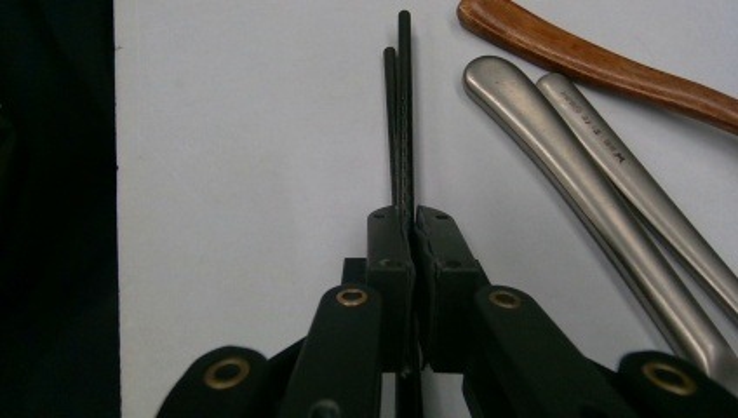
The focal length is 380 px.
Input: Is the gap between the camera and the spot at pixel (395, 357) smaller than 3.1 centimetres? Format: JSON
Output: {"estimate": false}
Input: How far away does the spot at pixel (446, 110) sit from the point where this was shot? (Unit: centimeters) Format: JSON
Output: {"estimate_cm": 12.7}
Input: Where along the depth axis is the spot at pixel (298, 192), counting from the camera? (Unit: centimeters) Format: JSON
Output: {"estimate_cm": 11.9}
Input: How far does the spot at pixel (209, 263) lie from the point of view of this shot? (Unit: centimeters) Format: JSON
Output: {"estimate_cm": 11.3}
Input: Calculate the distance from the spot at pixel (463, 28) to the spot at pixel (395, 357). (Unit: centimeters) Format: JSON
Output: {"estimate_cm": 11.9}
